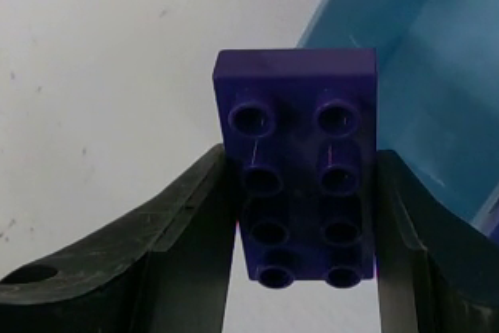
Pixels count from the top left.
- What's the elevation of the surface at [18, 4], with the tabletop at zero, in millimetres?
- About 0 mm
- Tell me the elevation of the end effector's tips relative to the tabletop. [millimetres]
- About 106 mm
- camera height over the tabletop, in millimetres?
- About 230 mm
